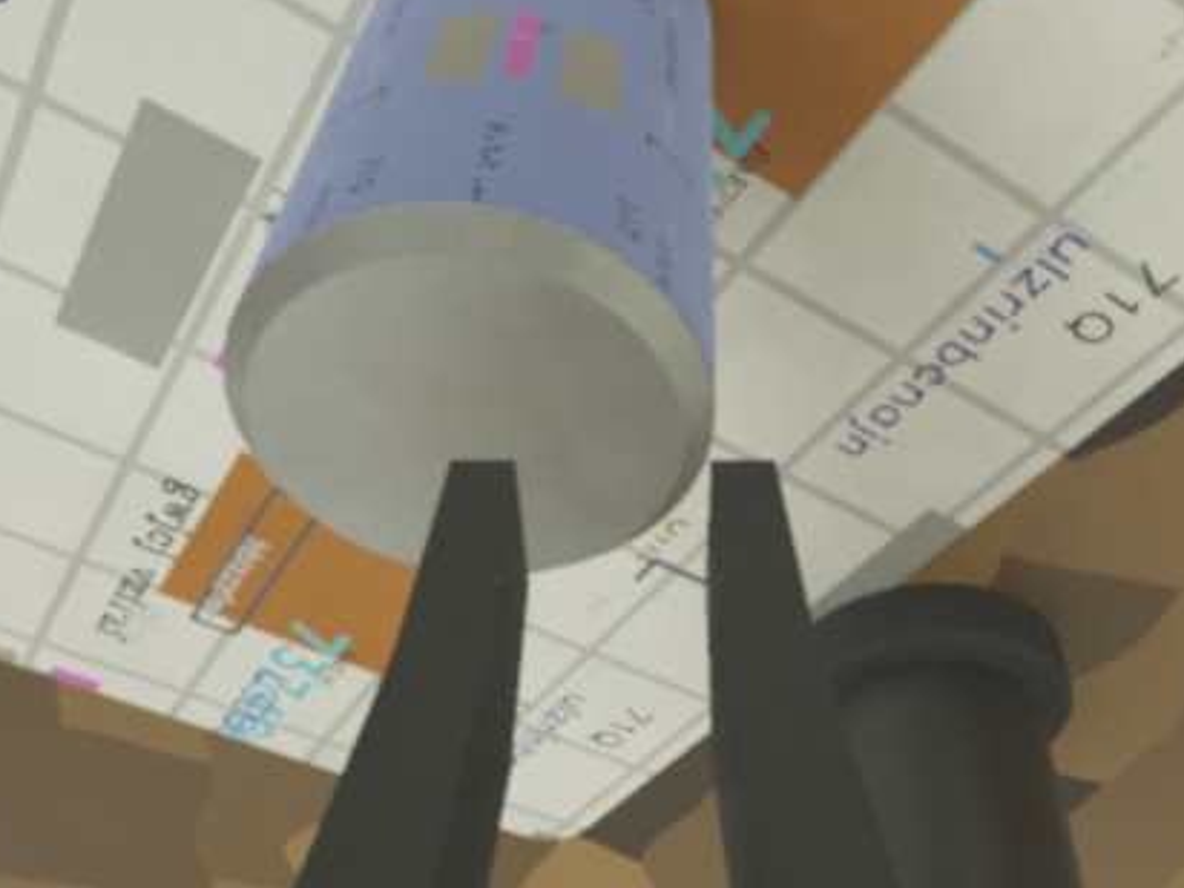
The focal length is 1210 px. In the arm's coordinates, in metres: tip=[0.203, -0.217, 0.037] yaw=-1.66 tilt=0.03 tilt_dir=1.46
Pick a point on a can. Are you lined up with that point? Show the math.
Can: at (498, 248)
Going straight down, the gripper lands at: (631, 290)
Error right in the image: about -0.016 m
Error up in the image: about 0.007 m
Image right, in the arm's axes = (cos(yaw), sin(yaw)) = (cos(-1.66), sin(-1.66)) = (-0.089, -0.996)
Image up, in the arm's axes = (-sin(yaw), cos(yaw)) = (0.996, -0.089)
Move = error right * image right + error up * image up = -0.016 * (-0.089, -0.996) + 0.007 * (0.996, -0.089) = (0.008, 0.015) m
Target = tip + move = (0.203, -0.217) + (0.008, 0.015) = (0.211, -0.202) m
Distance to move = sqrt(0.008^2 + 0.015^2) = 0.017 m
Lined up (within 0.02 m)? 0.017 < 0.02, so yes
